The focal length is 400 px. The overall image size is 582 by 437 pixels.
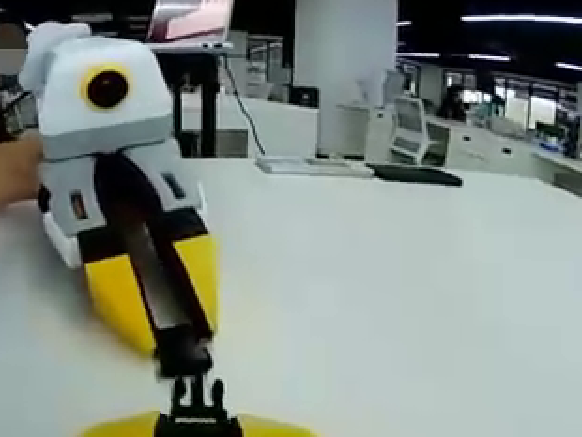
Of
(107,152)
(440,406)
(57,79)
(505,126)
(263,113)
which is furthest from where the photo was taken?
(505,126)

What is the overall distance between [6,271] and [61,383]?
0.121 metres

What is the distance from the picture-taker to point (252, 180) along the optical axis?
18.17 inches

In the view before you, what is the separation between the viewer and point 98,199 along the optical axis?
19.4 cm

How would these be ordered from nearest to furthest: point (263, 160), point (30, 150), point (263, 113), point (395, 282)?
1. point (395, 282)
2. point (30, 150)
3. point (263, 160)
4. point (263, 113)

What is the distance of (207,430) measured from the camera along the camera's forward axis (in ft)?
0.390

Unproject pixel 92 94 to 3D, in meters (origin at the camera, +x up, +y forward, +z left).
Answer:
(0.069, 0.186, 0.103)

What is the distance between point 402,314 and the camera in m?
0.213

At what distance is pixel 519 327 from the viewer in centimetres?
20.9

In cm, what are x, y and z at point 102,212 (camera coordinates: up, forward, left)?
(0.4, 18.7, 9.7)

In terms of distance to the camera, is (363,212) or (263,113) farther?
(263,113)

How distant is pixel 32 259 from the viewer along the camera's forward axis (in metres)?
0.219

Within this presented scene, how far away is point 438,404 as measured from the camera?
0.476 feet

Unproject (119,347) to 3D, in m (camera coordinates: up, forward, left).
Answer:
(-0.057, 0.155, 0.074)

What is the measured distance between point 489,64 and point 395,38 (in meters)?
1.575

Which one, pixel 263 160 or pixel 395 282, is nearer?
pixel 395 282

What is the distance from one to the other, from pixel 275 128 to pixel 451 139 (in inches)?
62.32

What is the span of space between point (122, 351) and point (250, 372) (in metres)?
0.057

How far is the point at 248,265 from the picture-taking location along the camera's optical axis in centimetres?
24.9

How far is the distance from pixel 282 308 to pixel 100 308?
9.4cm

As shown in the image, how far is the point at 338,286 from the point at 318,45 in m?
4.797

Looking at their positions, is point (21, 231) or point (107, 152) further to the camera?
point (21, 231)

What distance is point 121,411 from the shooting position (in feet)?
0.394
